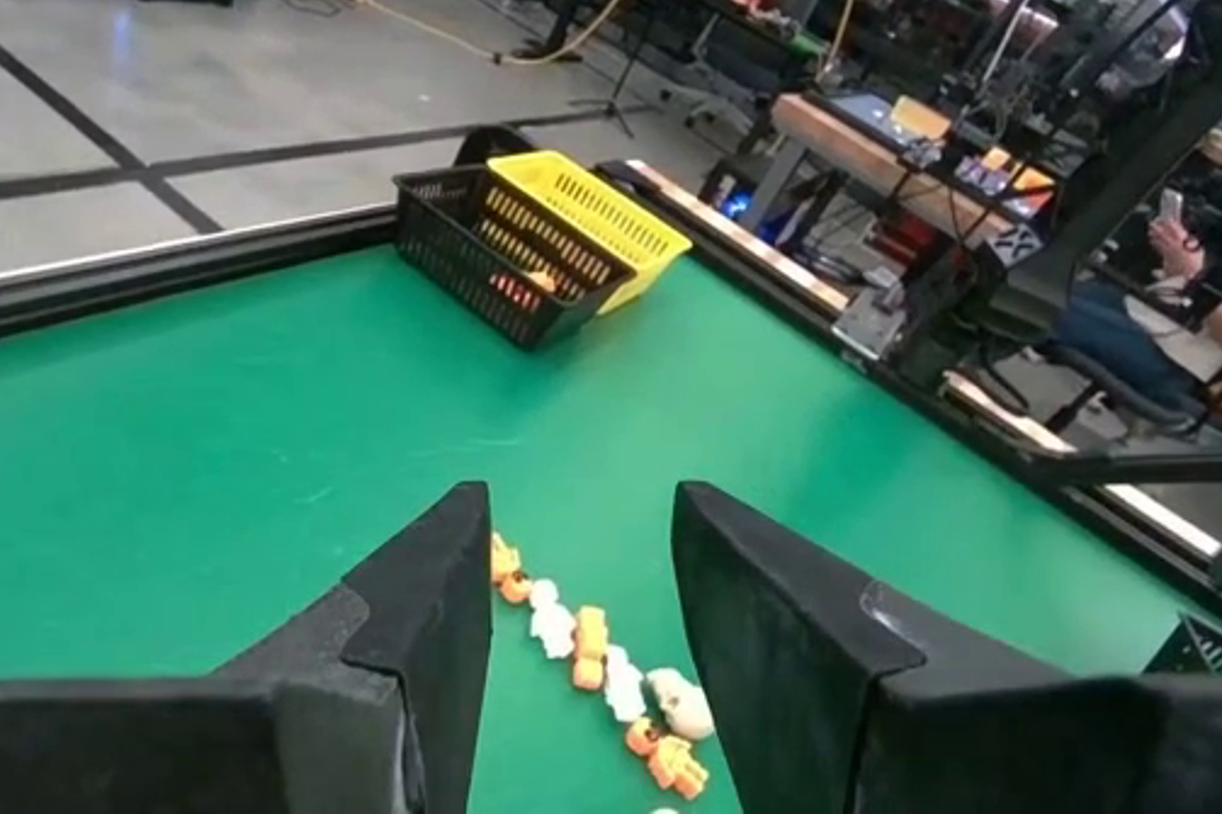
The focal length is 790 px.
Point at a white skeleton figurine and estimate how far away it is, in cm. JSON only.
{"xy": [555, 623], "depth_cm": 35.6}
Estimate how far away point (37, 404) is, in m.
0.337
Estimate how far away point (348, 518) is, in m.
0.359
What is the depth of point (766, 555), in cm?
8.1
